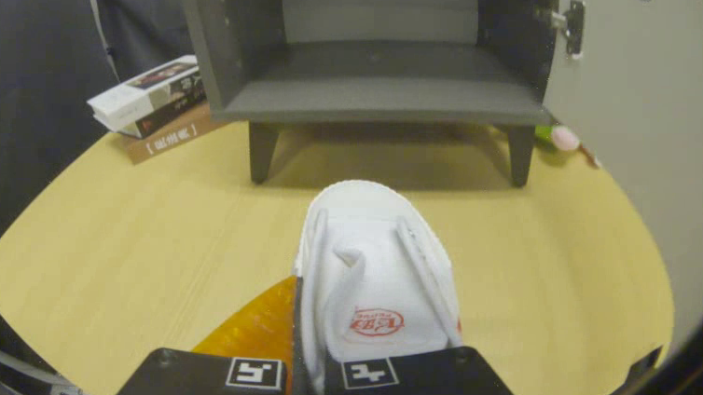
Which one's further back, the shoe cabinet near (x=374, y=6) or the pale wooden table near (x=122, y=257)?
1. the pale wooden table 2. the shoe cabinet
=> 2. the shoe cabinet
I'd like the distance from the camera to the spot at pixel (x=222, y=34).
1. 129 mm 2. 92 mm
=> 1. 129 mm
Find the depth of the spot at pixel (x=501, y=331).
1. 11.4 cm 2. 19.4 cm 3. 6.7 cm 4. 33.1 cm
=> 1. 11.4 cm
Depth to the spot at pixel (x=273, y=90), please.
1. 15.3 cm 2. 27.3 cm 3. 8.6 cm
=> 1. 15.3 cm
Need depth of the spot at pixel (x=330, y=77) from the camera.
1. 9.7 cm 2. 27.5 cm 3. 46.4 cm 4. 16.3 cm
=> 4. 16.3 cm
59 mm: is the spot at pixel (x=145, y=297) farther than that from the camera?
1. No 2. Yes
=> 2. Yes
